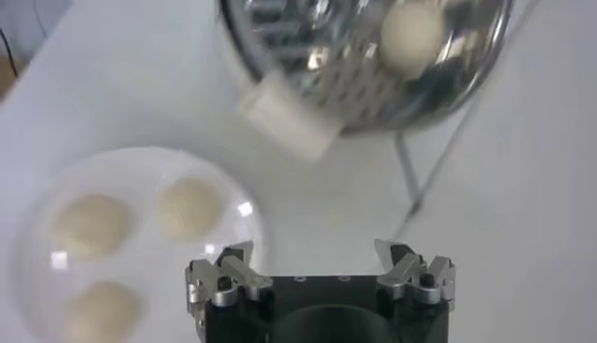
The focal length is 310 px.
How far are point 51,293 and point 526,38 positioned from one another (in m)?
0.90

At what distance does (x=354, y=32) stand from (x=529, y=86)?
0.50 meters

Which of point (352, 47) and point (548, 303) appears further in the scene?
point (548, 303)

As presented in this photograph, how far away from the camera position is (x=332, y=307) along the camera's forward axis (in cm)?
13.8

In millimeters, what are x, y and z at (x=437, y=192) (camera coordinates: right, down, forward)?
(260, 29, 581)

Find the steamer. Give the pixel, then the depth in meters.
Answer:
(350,89), 0.338 meters

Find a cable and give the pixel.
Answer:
(410, 177)

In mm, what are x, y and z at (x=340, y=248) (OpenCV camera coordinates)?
(67, 122, 528)

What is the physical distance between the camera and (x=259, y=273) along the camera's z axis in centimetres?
48.0

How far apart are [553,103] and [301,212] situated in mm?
592

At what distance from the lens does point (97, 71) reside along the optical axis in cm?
38.5

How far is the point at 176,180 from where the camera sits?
16.65 inches

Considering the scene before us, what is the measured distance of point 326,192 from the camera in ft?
1.67

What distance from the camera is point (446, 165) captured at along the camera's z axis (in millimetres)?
580

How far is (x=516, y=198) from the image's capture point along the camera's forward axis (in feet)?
2.12

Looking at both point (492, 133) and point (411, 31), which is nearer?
point (411, 31)

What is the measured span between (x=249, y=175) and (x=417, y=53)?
27.6 centimetres

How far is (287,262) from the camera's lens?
19.63 inches

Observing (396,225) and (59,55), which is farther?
(396,225)
